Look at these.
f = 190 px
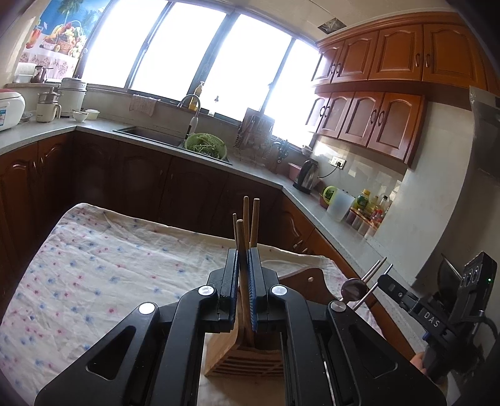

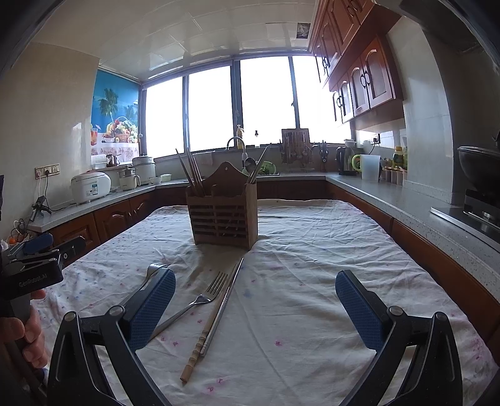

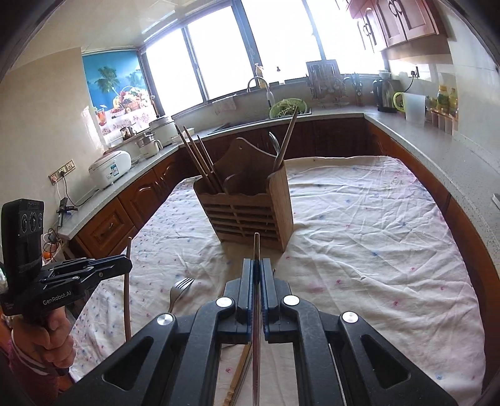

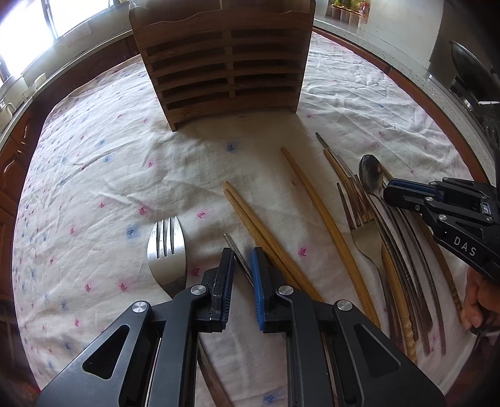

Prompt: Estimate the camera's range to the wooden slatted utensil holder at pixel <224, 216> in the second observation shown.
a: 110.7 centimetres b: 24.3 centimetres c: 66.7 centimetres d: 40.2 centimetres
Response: d: 40.2 centimetres

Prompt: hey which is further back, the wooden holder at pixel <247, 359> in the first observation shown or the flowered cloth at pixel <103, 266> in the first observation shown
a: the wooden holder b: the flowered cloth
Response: b: the flowered cloth

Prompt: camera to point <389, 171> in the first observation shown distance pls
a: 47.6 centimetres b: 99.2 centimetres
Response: b: 99.2 centimetres

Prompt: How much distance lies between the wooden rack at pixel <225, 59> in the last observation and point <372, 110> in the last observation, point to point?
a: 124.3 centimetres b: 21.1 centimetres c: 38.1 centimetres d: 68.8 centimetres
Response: b: 21.1 centimetres

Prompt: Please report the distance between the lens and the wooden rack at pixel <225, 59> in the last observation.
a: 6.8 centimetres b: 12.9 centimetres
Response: b: 12.9 centimetres

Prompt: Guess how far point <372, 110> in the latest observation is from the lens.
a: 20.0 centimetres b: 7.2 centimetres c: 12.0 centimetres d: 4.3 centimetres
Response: a: 20.0 centimetres

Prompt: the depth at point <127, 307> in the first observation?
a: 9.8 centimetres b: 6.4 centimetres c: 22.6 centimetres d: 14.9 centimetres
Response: c: 22.6 centimetres

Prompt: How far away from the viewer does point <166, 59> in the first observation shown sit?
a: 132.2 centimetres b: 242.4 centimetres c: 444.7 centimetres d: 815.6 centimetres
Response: a: 132.2 centimetres

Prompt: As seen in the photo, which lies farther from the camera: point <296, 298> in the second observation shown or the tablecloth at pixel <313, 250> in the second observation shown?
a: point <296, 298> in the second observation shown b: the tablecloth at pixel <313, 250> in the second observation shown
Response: b: the tablecloth at pixel <313, 250> in the second observation shown

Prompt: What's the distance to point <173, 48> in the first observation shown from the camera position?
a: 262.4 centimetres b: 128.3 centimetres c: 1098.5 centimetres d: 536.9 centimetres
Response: b: 128.3 centimetres

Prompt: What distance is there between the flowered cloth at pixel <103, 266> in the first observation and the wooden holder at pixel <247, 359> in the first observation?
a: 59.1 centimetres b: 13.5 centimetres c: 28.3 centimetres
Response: c: 28.3 centimetres

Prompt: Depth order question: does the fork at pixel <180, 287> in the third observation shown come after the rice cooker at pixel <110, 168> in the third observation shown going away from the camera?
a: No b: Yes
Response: a: No

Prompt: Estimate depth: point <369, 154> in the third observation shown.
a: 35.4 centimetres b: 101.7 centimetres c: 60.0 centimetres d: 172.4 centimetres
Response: b: 101.7 centimetres

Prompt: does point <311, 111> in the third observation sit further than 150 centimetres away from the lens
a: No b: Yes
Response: a: No

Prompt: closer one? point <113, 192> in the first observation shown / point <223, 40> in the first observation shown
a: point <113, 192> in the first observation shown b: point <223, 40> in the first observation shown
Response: a: point <113, 192> in the first observation shown

